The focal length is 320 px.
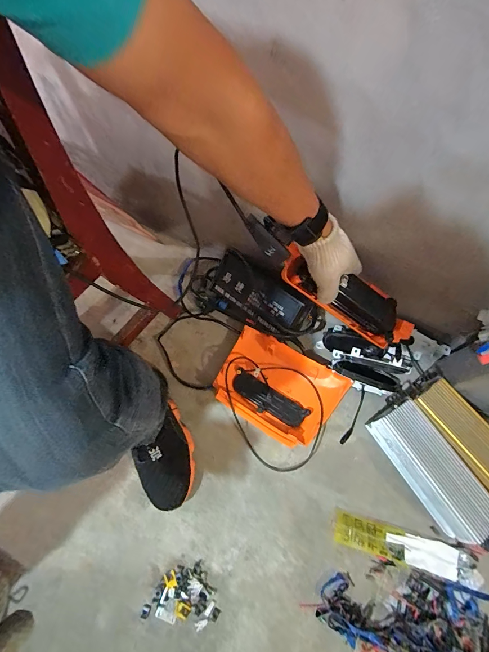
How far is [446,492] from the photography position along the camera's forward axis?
0.487 meters

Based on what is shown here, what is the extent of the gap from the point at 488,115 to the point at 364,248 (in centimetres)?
24.8

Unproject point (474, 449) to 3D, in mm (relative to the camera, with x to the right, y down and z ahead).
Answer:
(374, 200, 502)

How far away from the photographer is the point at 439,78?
304 millimetres

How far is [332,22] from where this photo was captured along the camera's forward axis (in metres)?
0.310

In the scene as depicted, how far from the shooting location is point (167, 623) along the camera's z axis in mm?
524

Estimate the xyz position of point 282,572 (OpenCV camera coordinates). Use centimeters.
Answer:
(6.8, 42.7, 54.8)

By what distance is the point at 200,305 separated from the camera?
0.752 meters

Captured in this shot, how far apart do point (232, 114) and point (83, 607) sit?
0.745 m

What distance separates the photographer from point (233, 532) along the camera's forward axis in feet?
1.898

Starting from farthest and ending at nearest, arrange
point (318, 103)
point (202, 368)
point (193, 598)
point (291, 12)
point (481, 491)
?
point (202, 368) → point (193, 598) → point (481, 491) → point (318, 103) → point (291, 12)

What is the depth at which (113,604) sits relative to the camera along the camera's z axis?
1.792ft

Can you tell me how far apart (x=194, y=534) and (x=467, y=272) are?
639 mm

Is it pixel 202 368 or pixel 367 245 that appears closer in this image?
pixel 367 245

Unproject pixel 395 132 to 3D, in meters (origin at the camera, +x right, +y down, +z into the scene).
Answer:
(0.174, -0.221, 0.365)

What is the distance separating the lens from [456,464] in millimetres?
500

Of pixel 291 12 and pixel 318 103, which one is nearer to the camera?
pixel 291 12

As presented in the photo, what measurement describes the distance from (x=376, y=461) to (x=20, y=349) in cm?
61.2

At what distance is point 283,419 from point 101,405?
456mm

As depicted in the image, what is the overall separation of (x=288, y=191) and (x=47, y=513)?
0.698 m

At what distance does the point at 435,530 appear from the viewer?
0.546 meters

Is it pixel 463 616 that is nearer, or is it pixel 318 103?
pixel 318 103

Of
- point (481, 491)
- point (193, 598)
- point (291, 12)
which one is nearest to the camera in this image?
point (291, 12)
